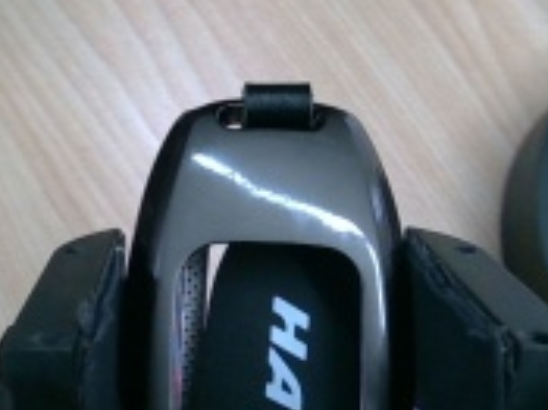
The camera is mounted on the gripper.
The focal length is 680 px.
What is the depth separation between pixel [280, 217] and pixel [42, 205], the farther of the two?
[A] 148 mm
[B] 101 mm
A
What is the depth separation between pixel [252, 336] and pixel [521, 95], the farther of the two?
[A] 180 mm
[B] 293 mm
A
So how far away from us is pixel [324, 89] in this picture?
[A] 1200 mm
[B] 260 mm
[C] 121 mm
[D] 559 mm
B
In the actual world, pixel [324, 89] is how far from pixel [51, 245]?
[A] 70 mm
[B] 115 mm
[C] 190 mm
B
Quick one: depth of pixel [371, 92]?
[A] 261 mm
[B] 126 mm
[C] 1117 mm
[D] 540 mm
A
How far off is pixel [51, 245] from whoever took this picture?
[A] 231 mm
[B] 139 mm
A
